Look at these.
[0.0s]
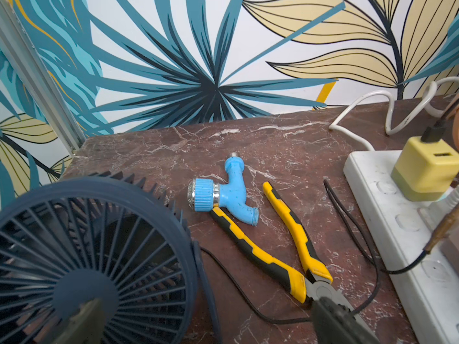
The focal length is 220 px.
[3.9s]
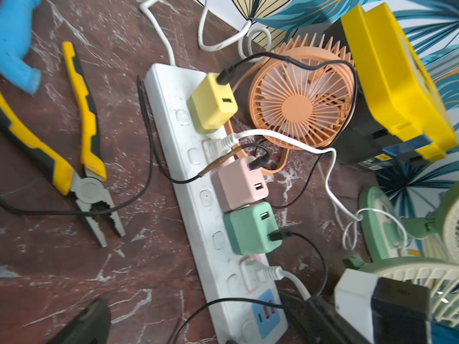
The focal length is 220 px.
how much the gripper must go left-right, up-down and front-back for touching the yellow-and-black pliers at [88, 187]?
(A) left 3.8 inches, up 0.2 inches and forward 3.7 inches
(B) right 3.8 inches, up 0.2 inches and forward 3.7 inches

A

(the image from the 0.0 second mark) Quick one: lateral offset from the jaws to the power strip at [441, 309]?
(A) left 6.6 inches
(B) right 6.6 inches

B

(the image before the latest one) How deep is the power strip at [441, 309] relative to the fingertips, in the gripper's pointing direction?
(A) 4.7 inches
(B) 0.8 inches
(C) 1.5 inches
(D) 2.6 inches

C

